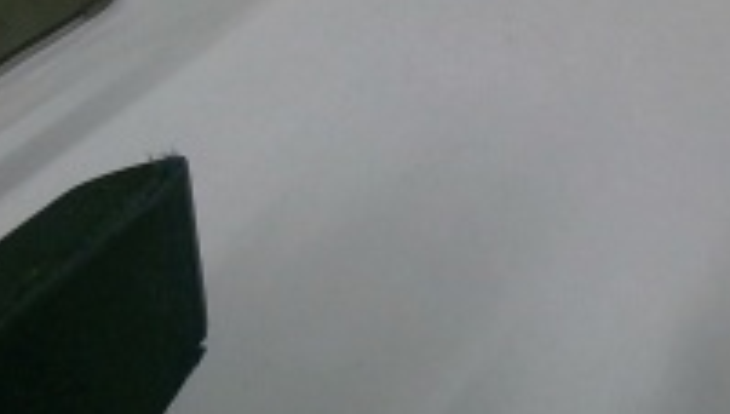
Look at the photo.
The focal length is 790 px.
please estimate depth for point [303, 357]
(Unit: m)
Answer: Point [303, 357] appears at a camera distance of 0.155 m.
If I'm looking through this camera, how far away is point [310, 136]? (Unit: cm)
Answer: The depth of point [310, 136] is 18.5 cm.
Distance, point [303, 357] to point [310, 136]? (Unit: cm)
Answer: The vector from point [303, 357] to point [310, 136] has a length of 5.3 cm.
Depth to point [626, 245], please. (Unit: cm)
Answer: Point [626, 245] appears at a camera distance of 16.2 cm.
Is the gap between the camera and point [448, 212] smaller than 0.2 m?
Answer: yes
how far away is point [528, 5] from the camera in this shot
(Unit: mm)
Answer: The z-distance from the camera to point [528, 5] is 204 mm.
